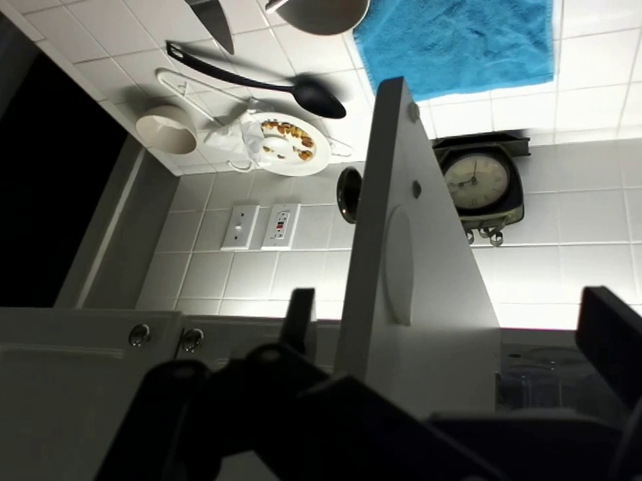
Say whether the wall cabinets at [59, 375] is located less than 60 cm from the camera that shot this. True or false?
false

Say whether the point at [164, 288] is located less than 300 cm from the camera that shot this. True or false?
true

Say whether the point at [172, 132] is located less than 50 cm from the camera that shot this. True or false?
false

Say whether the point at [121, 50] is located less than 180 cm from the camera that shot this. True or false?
true

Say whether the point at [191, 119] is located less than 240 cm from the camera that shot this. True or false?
true

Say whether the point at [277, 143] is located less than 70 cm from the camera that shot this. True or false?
false

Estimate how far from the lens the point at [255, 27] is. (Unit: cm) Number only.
82

